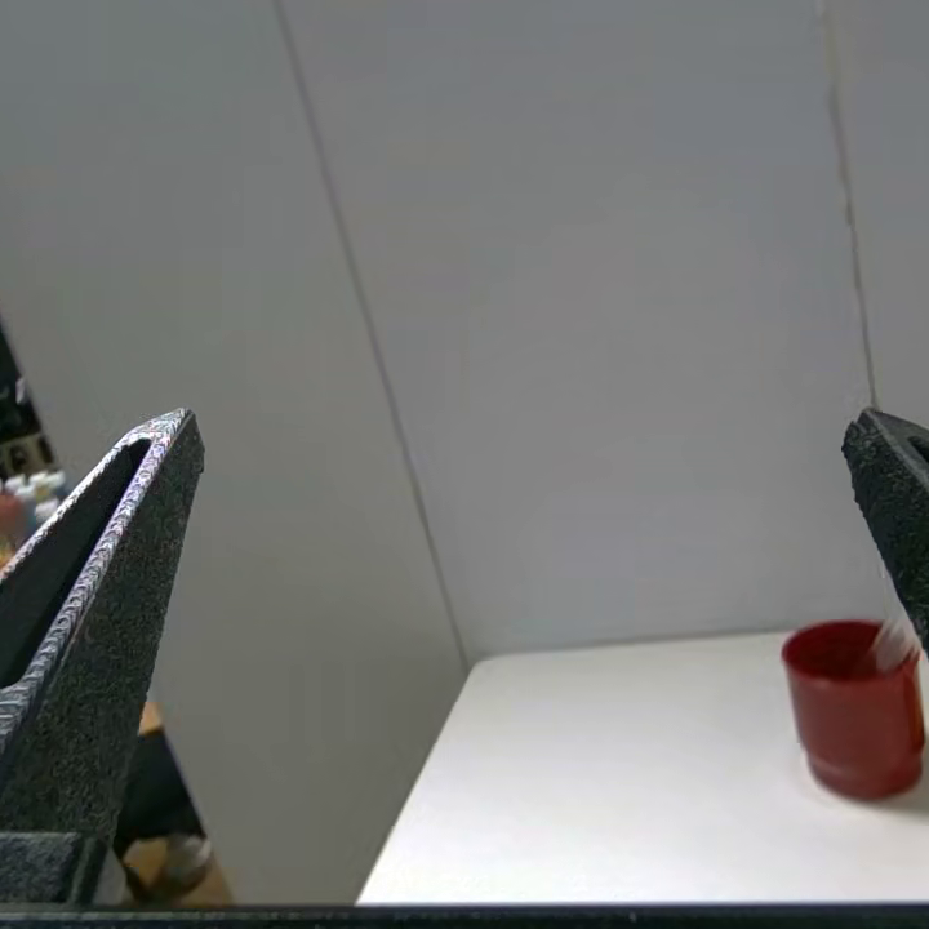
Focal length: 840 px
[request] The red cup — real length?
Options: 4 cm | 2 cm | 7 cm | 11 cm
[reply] 11 cm
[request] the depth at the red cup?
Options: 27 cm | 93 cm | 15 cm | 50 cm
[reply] 50 cm
